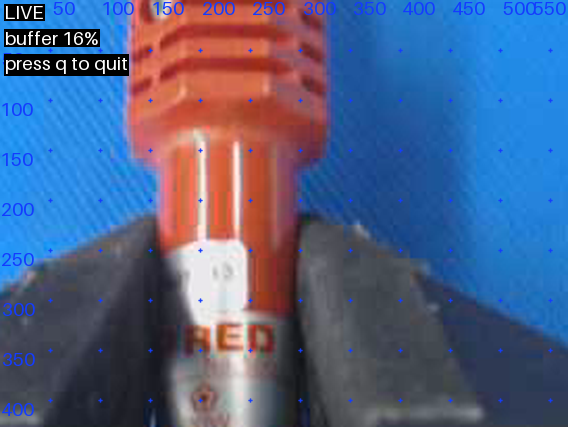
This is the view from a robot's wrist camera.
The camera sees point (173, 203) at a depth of six inches.
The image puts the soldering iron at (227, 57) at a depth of six inches.
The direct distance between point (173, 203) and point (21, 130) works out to two inches.
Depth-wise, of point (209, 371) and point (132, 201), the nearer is point (209, 371).
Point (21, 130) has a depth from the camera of seven inches.
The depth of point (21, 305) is five inches.
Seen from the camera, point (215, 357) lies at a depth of six inches.
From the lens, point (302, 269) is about six inches away.
